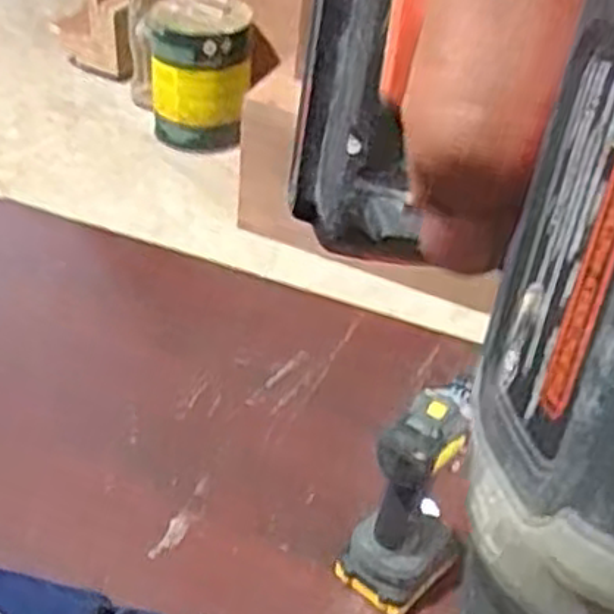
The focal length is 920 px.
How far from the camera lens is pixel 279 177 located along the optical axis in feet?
4.25

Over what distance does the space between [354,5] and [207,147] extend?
130.3 centimetres

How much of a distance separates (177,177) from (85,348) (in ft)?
1.49

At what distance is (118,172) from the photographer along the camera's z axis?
1.47 metres

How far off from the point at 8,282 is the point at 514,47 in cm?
115.8

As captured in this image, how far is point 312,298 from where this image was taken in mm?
1259

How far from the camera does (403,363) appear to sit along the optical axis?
45.91 inches

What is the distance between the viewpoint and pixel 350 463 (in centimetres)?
101.5

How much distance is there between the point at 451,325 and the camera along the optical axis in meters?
1.28

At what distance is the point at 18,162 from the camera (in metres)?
1.45

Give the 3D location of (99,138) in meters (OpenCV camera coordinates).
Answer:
(-0.354, -0.282, 1.558)

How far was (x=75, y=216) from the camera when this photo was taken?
1347 mm

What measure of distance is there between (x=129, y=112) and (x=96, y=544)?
945 mm

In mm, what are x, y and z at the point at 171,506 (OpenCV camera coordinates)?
(-144, 211, 947)

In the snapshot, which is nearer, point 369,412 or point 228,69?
point 369,412

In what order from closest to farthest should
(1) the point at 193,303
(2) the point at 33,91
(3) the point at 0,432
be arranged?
(3) the point at 0,432 < (1) the point at 193,303 < (2) the point at 33,91

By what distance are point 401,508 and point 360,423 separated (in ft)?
0.92

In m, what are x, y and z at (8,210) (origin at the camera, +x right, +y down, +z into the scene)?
(-0.442, -0.140, 1.338)

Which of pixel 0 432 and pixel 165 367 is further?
pixel 165 367

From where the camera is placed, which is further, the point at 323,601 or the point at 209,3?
the point at 209,3

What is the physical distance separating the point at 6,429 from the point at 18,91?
914 millimetres

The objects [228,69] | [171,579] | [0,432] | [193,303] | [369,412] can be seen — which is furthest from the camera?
[228,69]

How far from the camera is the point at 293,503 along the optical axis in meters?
0.96
